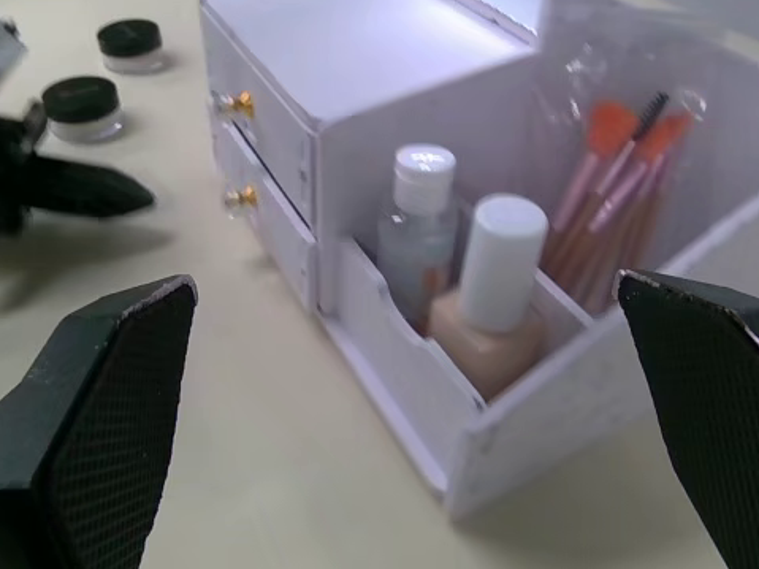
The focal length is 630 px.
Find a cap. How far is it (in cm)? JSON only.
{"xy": [507, 225], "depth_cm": 20.1}
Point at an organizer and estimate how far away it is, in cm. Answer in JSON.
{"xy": [346, 59], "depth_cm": 28.5}
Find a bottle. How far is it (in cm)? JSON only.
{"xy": [417, 230], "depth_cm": 24.4}
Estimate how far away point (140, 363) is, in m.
0.075
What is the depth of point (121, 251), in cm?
35.3
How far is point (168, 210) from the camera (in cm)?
38.3
